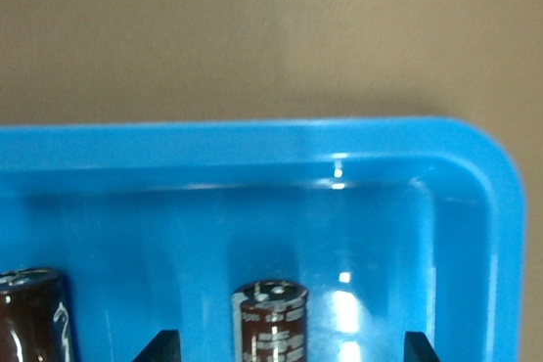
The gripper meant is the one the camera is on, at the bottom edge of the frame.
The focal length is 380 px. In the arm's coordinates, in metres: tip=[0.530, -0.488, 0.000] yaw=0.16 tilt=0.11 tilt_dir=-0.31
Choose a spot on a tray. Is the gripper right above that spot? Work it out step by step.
Tray: pixel (394, 215)
Spot straight below the gripper: (292, 353)
Gap right in the image ≈ 0.046 m
Gap up in the image ≈ 0.058 m
Image right, in the arm's axes = (cos(yaw), sin(yaw)) = (cos(0.16), sin(0.16)) = (0.987, 0.159)
Image up, in the arm's axes = (-sin(yaw), cos(yaw)) = (-0.159, 0.987)
Move = gap right × image right + gap up × image up = 0.046 × (0.987, 0.159) + 0.058 × (-0.159, 0.987) = (0.036, 0.065) m
New position = tip + move = (0.530, -0.488) + (0.036, 0.065) = (0.566, -0.423) m
Length of the move = √(0.036² + 0.065²) = 0.074 m
Lined up (within 0.02 m)? 0.074 ≥ 0.02, so no
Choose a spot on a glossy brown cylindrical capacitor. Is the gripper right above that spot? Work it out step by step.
Glossy brown cylindrical capacitor: pixel (268, 307)
Spot straight below the gripper: (292, 353)
Gap right in the image ≈ -0.008 m
Gap up in the image ≈ 0.030 m
Image right, in the arm's axes = (cos(yaw), sin(yaw)) = (cos(0.16), sin(0.16)) = (0.987, 0.159)
Image up, in the arm's axes = (-sin(yaw), cos(yaw)) = (-0.159, 0.987)
Move = gap right × image right + gap up × image up = -0.008 × (0.987, 0.159) + 0.030 × (-0.159, 0.987) = (-0.013, 0.028) m
New position = tip + move = (0.530, -0.488) + (-0.013, 0.028) = (0.517, -0.460) m
Length of the move = √((-0.013)² + 0.028²) = 0.031 m
Lined up (within 0.02 m)? 0.031 ≥ 0.02, so no
